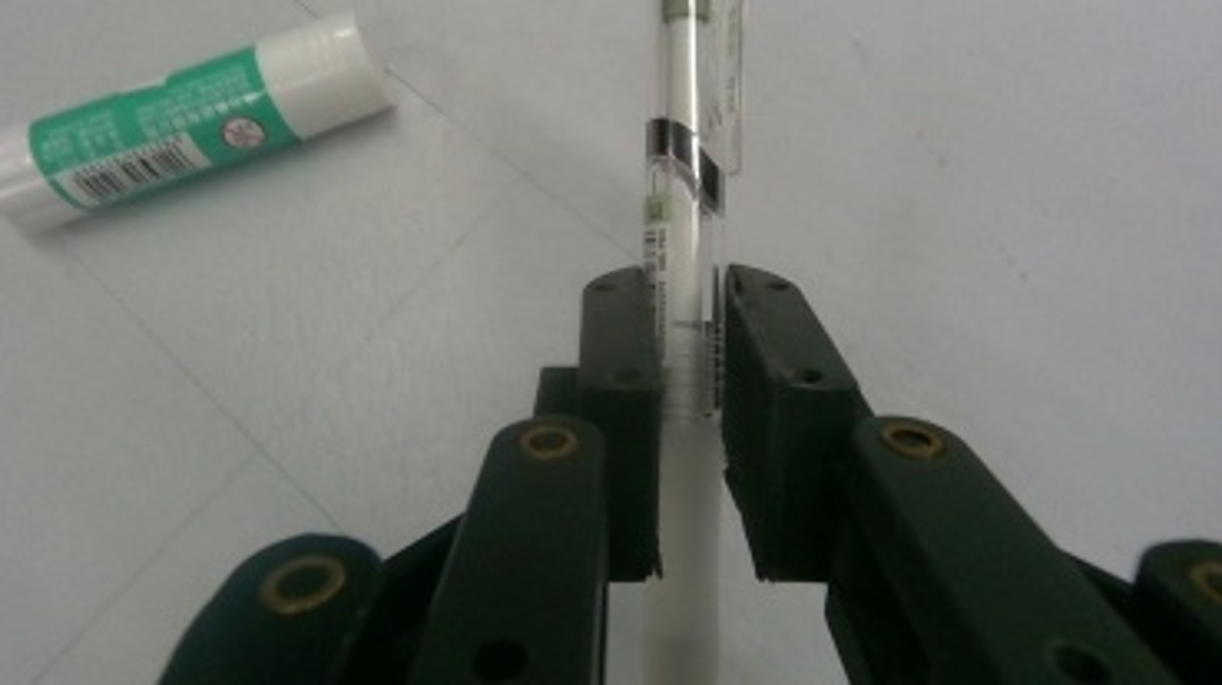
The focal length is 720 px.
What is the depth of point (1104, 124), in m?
0.189
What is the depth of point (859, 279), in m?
0.177
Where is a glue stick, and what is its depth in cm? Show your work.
Location: (177, 124)
Edge pixels: (162, 79), (196, 176)
Size in pixels = √((196 − 162)² + (176 − 79)²) = 103 px
Real size ≈ 2.4 cm
Distance = focal length × real size ÷ size in pixels = 720 × 2.4 ÷ 103 = 16.8 cm
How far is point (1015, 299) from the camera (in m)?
0.175
